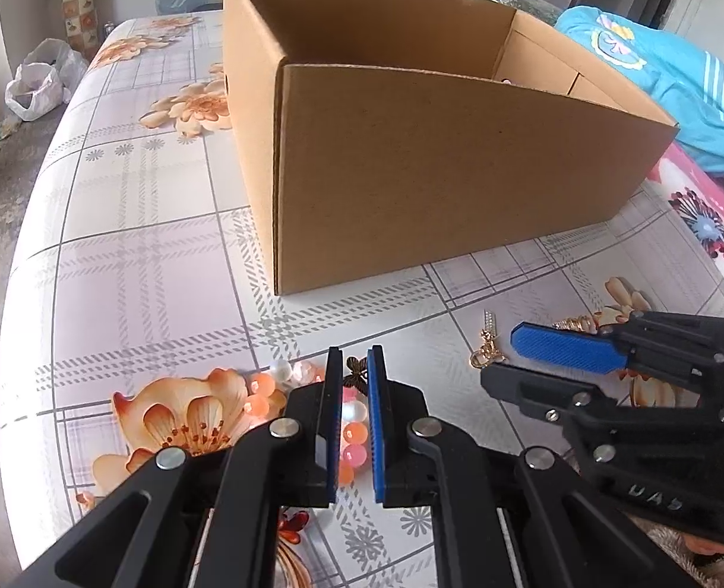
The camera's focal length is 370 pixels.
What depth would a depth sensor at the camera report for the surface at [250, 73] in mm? The camera is separated from the surface at [250, 73] by 118 millimeters.
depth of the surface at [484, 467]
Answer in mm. Measured from the camera, the surface at [484, 467] is 68 millimeters away.
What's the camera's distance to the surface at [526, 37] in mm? The camera sees the surface at [526, 37] at a depth of 283 millimeters.
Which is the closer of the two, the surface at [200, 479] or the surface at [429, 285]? For the surface at [200, 479] versus the surface at [429, 285], closer to the camera is the surface at [200, 479].
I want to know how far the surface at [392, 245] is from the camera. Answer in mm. The distance from the camera to the surface at [392, 245] is 170 millimeters.
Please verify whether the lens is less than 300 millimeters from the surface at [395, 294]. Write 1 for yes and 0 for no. 1
